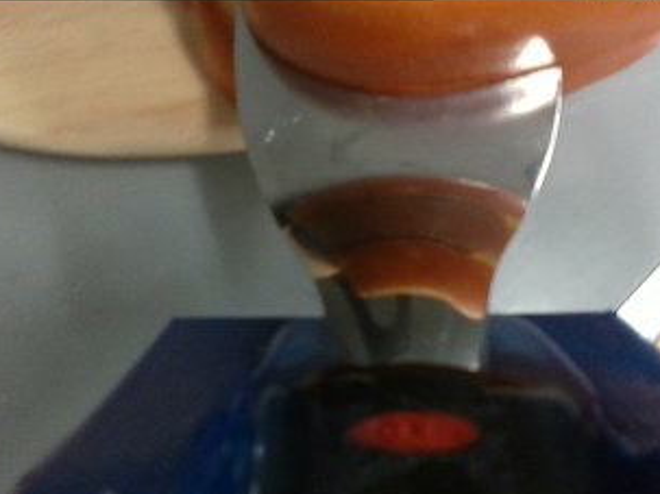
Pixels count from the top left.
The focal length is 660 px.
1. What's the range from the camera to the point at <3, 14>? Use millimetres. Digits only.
117
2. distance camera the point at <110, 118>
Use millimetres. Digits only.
112
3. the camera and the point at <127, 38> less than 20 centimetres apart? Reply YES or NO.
YES.
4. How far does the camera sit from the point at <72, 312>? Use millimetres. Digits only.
122
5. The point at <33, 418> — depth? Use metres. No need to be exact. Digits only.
0.12
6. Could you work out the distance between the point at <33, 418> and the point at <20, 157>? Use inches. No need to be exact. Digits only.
2
